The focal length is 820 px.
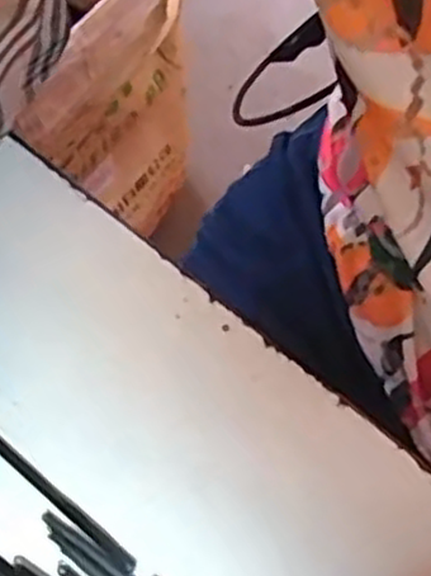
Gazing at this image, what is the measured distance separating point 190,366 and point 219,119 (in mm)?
964

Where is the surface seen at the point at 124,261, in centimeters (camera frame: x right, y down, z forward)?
(-3.5, -1.0, 31.0)

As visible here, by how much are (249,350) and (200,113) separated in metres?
0.94

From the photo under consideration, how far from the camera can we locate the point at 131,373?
29.6cm

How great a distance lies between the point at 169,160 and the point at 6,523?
0.81 meters

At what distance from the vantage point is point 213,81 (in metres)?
1.19

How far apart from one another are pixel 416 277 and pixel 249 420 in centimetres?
10.0

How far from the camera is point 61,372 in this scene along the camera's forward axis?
0.30 metres

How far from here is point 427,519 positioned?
0.28 metres

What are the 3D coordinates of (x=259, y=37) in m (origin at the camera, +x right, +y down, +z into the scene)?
(0.060, -0.361, 1.205)

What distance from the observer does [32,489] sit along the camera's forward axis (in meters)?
0.28

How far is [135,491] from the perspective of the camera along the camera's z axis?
0.28 m

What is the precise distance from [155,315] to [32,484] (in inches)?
2.99

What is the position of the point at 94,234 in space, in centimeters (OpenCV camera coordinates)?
(-4.8, -2.1, 31.5)

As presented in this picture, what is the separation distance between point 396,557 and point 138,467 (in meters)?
0.09

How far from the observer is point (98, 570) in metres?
0.27

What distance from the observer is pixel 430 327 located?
0.35 meters

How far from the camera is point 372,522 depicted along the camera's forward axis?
0.28 m
